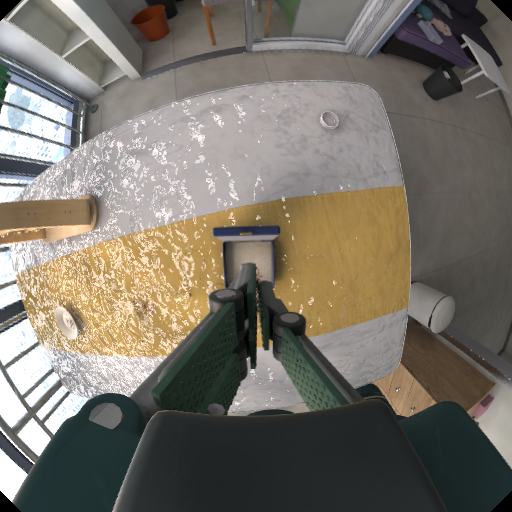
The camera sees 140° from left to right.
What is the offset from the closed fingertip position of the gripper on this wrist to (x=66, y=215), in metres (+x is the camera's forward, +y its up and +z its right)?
(0.126, 0.122, -0.387)

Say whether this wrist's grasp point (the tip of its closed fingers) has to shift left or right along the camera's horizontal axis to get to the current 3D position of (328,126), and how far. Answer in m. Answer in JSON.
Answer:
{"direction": "right", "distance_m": 0.146}

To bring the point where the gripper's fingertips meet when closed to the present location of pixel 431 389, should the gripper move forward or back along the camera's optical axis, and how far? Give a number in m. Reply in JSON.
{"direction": "forward", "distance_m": 0.494}

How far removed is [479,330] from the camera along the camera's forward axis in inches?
54.33

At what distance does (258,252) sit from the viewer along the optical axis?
401mm

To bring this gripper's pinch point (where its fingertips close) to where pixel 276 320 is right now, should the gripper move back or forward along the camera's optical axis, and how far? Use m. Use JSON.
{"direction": "back", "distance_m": 0.054}

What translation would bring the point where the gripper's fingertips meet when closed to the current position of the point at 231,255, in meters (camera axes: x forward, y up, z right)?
(0.230, 0.041, -0.049)

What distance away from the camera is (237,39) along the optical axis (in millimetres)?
895

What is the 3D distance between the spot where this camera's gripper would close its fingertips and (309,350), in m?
0.085

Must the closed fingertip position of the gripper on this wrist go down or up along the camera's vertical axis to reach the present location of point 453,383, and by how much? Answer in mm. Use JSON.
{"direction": "down", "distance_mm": 651}

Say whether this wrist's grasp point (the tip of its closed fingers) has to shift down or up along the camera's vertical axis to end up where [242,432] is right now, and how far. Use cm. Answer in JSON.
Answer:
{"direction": "up", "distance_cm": 2.1}

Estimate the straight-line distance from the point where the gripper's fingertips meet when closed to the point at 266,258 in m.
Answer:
0.235

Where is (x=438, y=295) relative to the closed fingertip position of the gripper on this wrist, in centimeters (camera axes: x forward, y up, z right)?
(76.1, -20.4, 112.8)

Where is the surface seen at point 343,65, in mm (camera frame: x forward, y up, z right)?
(938, 1332, 612)

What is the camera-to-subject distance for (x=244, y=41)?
0.900 m

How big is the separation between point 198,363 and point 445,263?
1931 mm

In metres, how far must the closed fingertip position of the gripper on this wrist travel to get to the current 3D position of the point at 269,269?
0.238

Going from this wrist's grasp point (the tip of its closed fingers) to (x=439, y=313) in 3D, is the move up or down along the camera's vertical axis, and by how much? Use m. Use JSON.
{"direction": "down", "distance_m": 0.300}

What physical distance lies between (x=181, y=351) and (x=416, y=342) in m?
1.615

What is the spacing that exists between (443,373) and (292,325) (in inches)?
53.82
